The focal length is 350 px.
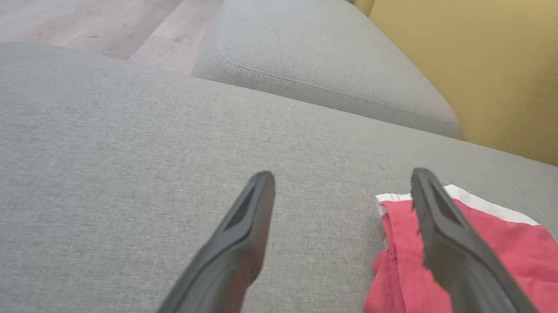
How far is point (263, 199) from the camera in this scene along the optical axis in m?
0.096

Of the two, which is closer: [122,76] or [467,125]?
[122,76]

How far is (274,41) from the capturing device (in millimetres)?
684

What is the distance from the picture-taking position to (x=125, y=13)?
1.614 metres

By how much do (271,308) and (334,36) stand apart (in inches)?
28.61

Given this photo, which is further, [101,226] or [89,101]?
[89,101]

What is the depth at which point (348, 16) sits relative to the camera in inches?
45.47

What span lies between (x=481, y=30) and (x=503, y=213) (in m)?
0.677

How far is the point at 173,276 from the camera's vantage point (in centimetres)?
20.9

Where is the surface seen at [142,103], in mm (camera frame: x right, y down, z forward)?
(-126, -51, 352)

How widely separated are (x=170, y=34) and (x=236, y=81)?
108.0 cm

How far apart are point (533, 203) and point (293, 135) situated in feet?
0.973

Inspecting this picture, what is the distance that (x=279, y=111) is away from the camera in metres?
0.415

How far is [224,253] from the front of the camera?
0.078 m

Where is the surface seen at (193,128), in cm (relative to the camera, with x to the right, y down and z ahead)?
(-7.6, -2.5, 33.2)

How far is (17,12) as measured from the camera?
1.321 metres

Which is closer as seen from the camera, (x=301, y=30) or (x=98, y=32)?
(x=301, y=30)

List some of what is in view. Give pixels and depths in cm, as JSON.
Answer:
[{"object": "garment", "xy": [539, 277], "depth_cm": 22.0}]
